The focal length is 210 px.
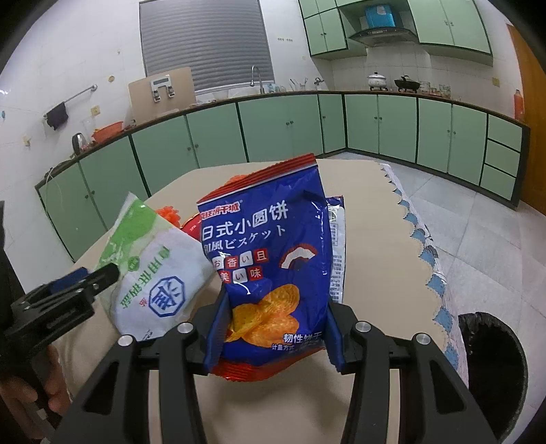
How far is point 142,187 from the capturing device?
1360mm

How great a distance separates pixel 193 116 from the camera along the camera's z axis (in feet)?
4.56

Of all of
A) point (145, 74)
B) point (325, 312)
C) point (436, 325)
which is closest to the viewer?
point (325, 312)

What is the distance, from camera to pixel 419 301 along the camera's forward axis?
0.453 ft

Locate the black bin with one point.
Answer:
[492,370]

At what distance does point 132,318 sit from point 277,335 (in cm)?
14.0

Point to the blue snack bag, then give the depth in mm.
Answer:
(270, 260), 115 mm

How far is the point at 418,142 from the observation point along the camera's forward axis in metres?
1.63

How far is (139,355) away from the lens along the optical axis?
0.193 ft

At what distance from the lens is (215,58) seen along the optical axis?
65.56 inches

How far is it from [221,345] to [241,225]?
0.234 ft

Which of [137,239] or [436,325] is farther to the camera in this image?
[137,239]

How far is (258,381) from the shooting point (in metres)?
0.12

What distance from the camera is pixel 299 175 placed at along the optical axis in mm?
129

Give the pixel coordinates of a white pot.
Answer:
[376,80]

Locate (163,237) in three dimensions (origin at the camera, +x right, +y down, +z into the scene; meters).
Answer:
(-0.107, 0.014, 0.187)

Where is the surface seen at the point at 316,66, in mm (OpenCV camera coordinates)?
(600, -2217, 2361)

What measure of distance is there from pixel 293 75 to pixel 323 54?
1.924 feet

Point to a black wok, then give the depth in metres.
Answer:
(407, 83), 1.534 metres

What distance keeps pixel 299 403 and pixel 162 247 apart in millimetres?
175
